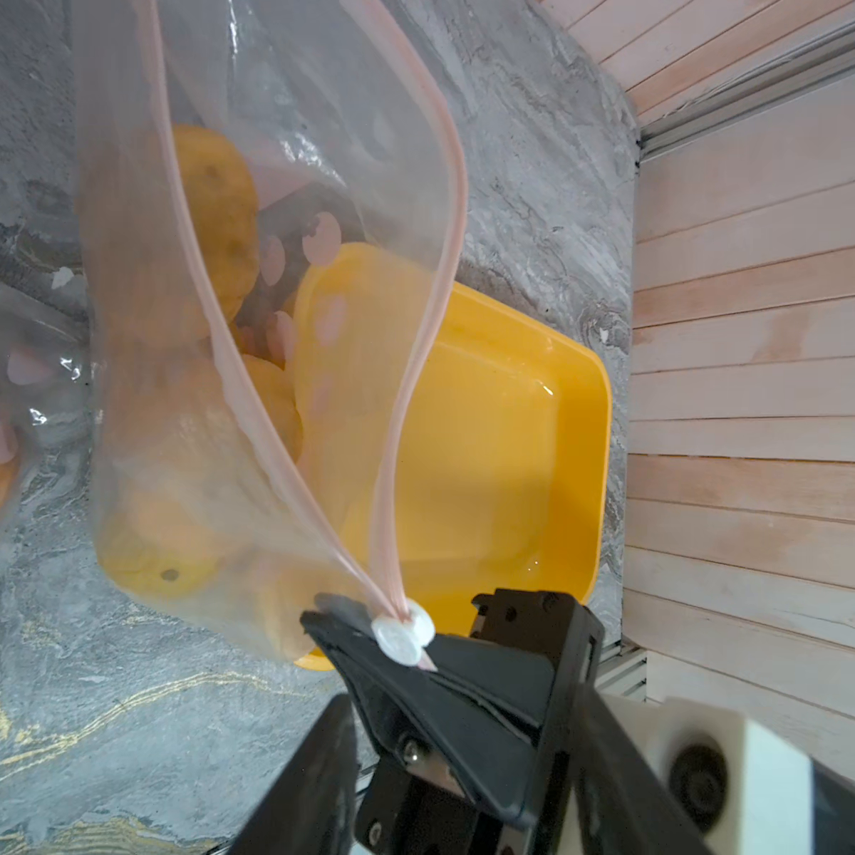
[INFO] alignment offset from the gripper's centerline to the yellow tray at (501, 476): Right by 3.9cm, down by 16.3cm.
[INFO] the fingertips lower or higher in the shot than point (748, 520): Lower.
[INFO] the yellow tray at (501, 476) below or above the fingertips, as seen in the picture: Above.
